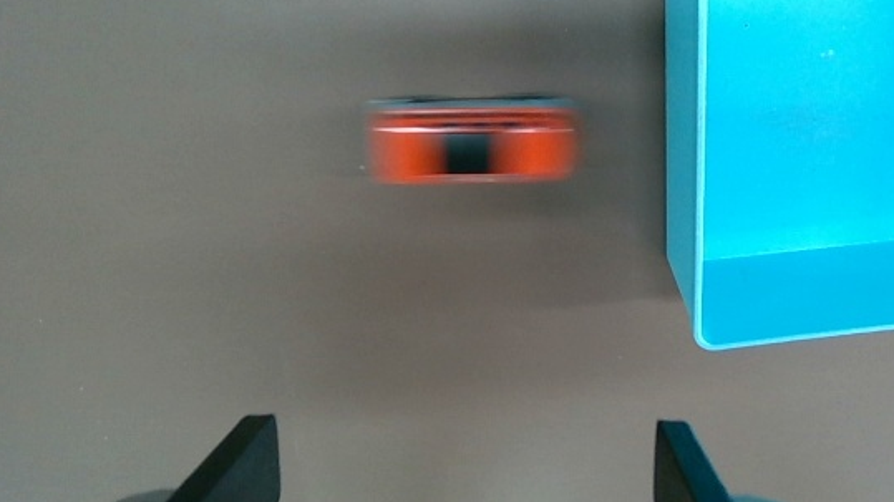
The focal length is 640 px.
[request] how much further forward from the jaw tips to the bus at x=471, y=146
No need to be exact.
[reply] 259 millimeters
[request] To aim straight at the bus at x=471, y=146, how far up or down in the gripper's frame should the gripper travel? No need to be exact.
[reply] 67 millimeters up
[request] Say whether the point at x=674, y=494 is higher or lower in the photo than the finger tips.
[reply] lower
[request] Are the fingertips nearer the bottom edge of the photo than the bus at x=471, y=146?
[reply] yes
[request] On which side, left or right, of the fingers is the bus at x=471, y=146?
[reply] left
